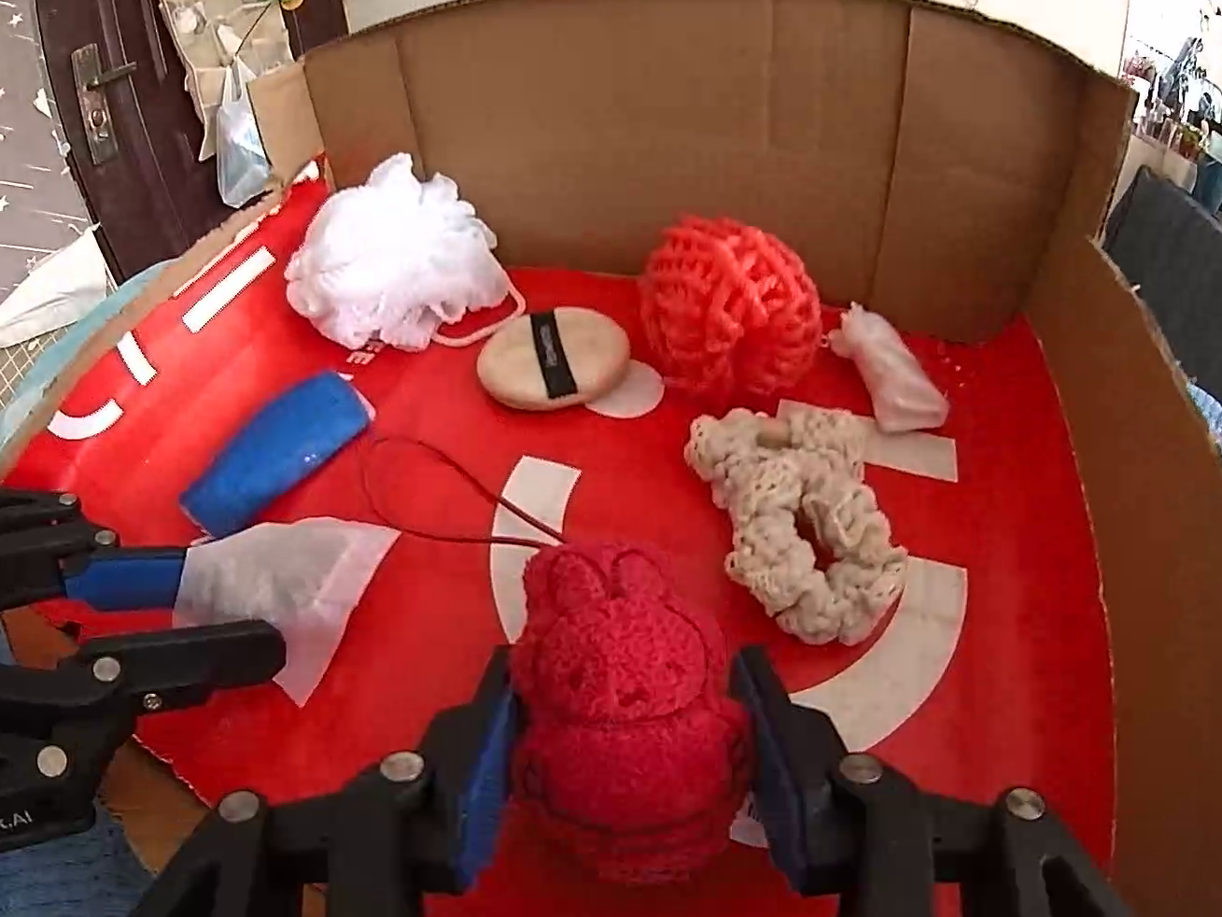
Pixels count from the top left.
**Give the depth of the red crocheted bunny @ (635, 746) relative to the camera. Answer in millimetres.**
Around 88 mm.

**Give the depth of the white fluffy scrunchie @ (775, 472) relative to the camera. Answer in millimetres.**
Around 134 mm.

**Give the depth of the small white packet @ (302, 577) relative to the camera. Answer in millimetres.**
Around 129 mm.

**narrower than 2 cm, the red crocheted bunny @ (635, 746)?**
No.

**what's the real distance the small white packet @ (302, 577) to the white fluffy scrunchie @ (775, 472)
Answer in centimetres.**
Around 12.1 cm.

